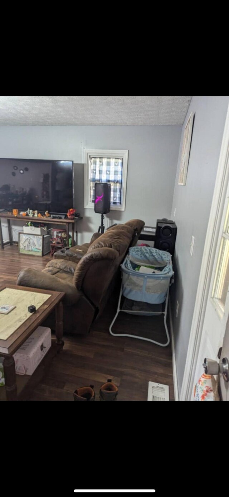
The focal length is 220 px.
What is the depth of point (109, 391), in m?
1.304
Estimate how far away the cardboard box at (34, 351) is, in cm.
146.9
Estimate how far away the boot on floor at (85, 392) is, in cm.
129.4
